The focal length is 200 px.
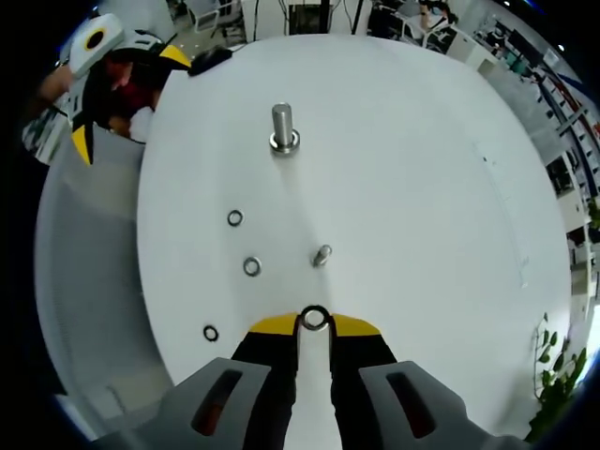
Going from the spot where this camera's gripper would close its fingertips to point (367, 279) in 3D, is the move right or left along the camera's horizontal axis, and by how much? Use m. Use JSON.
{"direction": "right", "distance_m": 0.057}

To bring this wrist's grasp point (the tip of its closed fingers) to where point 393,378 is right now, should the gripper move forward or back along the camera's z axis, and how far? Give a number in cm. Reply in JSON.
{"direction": "back", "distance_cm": 7.6}

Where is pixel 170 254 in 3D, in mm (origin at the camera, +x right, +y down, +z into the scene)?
(-159, 29, 191)

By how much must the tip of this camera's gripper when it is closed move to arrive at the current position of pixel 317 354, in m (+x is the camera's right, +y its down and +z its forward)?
(0.006, 0.063, 0.045)

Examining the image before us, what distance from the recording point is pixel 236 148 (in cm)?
22.8

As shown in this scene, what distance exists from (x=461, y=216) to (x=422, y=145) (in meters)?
0.12

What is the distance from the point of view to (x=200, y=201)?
20.8 centimetres

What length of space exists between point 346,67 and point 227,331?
18.42 inches

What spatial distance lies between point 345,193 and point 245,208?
11.1 cm

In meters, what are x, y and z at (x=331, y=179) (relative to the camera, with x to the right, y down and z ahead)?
(0.028, -0.056, 0.219)

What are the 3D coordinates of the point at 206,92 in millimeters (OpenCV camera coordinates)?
(-181, -249, 263)

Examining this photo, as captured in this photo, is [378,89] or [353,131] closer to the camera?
[353,131]

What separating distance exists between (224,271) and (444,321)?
0.852 feet

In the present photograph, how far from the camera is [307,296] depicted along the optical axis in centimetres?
18.6

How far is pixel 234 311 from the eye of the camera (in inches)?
7.05

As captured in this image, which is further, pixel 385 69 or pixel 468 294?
pixel 385 69

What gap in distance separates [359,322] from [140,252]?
262mm

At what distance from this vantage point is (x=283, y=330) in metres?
0.08

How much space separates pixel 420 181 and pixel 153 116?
474 millimetres

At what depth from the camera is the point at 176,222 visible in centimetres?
20.1

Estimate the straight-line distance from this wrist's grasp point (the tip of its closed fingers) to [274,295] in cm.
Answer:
7.0

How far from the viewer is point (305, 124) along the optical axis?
0.788 ft

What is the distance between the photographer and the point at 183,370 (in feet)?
0.51

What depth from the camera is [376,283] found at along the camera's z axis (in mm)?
190

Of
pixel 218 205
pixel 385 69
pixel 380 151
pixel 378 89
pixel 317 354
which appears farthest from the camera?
pixel 385 69

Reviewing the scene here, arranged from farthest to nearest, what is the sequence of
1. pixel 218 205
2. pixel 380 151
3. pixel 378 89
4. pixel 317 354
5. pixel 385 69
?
pixel 385 69 → pixel 378 89 → pixel 380 151 → pixel 218 205 → pixel 317 354
